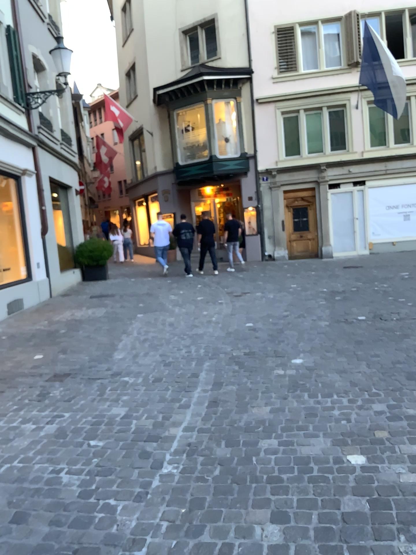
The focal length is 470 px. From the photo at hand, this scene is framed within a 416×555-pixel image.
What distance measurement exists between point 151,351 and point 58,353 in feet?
3.31

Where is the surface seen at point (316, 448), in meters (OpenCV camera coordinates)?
(0.59, 0.96, 2.53)

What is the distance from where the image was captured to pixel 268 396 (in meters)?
3.36

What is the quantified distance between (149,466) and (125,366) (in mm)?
1923

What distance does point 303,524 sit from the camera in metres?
1.93

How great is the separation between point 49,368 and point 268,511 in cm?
300

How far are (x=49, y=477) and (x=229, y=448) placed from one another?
99cm

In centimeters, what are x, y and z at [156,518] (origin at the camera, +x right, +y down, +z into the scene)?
(-23, 111, 209)

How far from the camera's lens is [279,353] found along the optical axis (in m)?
4.41

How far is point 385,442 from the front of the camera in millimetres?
2520

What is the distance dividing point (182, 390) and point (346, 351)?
5.12 ft

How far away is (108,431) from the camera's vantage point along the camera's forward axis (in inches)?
119

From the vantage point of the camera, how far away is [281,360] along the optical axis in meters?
4.20

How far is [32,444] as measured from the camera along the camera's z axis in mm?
2908

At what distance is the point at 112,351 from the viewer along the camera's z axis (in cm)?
497

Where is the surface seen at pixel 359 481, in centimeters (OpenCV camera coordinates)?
(72, 98, 219)

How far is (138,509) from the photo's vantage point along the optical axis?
2.17 m
